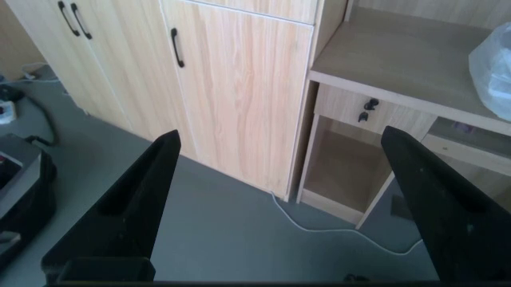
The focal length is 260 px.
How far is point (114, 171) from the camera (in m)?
1.230
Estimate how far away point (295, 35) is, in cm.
61.4
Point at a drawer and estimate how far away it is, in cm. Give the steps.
Position in the image: (341, 103)
Opposite edges: (317, 98), (427, 130)
Span in the image = sqrt((427 - 317)^2 + (130 - 98)^2) = 115 px
Real span ≈ 28.5 cm
Depth = focal length * real span / span in the image = 260 * 28.5 / 115 = 64.4 cm
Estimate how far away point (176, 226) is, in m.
1.097
